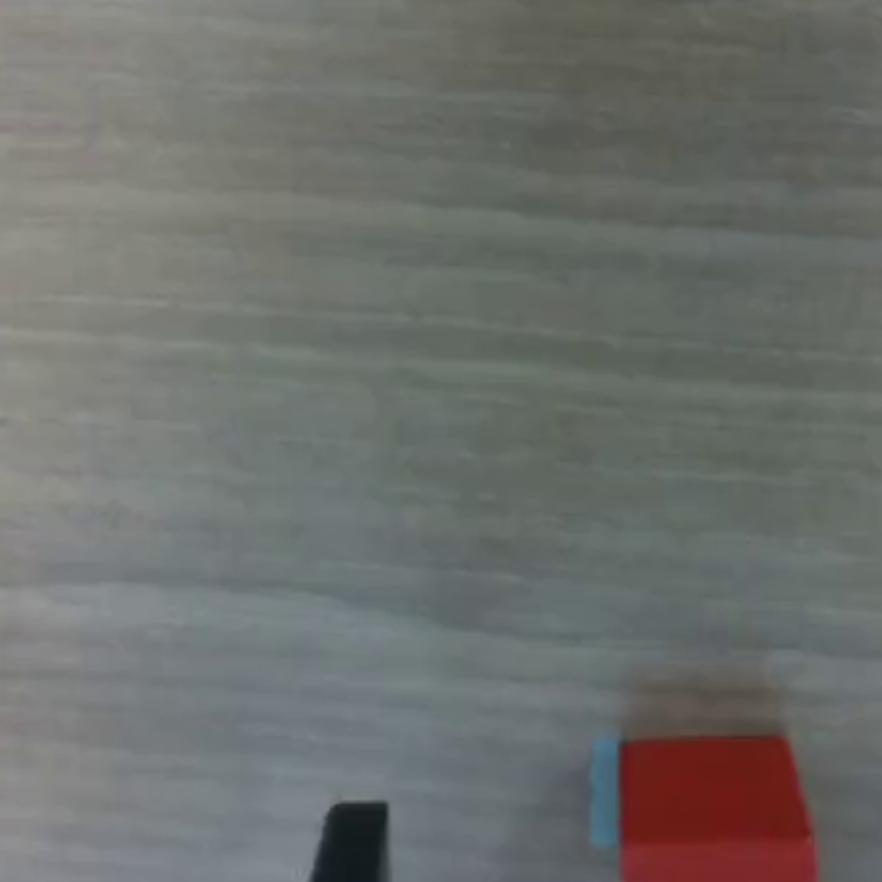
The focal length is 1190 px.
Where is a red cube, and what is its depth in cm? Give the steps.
Pixel: (713, 812)
Edges: (621, 809), (804, 809)
Size in pixels = 804 - 621 = 183 px
Real size ≈ 2.4 cm
Depth = focal length * real size / size in pixels = 1190 * 2.4 / 183 = 15.6 cm
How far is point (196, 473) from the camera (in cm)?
17.7
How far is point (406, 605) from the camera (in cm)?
17.9
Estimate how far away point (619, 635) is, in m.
0.176
